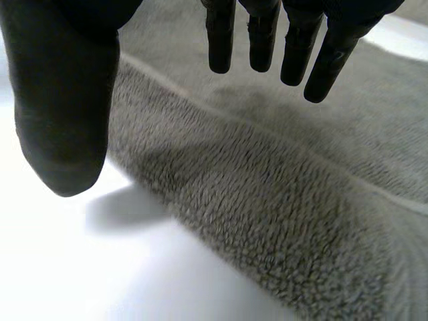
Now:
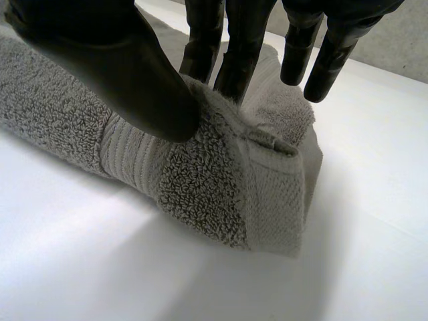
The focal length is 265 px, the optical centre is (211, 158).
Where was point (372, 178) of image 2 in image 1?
out of view
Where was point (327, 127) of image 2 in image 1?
out of view
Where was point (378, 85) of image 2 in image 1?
out of view
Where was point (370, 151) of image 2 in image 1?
out of view
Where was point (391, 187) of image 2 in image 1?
out of view
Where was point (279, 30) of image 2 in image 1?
out of view
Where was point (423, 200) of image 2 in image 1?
out of view
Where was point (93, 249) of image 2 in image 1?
out of view
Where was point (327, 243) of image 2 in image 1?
out of view
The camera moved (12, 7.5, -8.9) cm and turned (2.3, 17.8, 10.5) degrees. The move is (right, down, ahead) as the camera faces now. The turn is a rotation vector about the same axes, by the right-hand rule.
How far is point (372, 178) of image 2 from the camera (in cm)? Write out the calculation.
In image 1: out of view, so can't triangulate
Estimated depth ≈ 34.7 cm
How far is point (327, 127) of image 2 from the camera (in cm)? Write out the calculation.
In image 1: out of view, so can't triangulate
Estimated depth ≈ 41.8 cm
